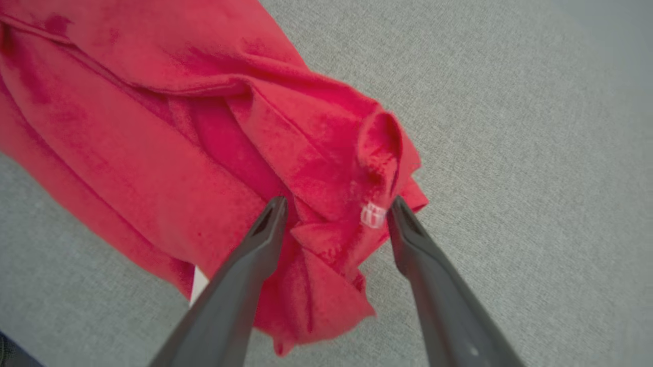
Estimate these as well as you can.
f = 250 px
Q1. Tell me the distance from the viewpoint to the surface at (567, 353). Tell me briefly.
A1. Roughly 15.3 centimetres from the viewpoint.

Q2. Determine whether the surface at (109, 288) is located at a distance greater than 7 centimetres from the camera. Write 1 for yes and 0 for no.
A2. 1

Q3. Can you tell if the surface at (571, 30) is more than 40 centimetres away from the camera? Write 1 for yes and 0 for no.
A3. 0

